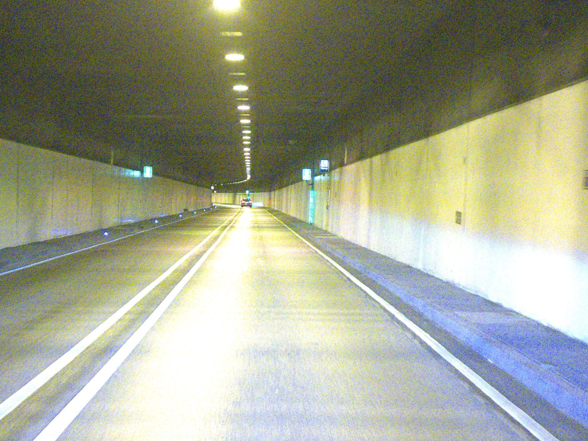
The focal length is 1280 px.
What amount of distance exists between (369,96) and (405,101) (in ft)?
34.9

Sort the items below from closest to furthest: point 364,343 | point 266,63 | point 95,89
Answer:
point 364,343, point 266,63, point 95,89

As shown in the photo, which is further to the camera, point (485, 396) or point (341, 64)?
point (341, 64)

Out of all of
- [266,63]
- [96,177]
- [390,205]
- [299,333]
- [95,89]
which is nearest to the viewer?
[299,333]

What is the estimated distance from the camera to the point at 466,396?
32.8ft

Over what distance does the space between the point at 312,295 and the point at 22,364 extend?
8.67 meters

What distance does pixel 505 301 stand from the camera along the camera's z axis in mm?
17457

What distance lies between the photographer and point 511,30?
17706mm

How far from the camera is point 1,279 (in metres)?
23.3

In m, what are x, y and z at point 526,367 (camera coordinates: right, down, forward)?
(1.99, 1.26, 11.03)

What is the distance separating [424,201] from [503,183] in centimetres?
916

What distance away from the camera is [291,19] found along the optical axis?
79.8ft

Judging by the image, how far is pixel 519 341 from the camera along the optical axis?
1272 centimetres

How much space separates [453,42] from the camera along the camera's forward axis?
23.5 meters

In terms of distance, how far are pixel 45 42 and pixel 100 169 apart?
2033 cm

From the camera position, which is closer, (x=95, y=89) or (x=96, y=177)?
(x=95, y=89)

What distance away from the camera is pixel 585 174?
13.3 meters

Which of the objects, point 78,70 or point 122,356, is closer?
point 122,356

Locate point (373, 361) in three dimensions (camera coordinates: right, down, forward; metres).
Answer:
(0.75, 1.32, 12.06)

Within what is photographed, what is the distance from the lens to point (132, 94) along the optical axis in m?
43.3

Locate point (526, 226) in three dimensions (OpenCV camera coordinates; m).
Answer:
(2.94, 0.07, 16.26)

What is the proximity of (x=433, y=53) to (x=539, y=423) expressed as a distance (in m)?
18.4

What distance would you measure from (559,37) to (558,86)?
1.88ft
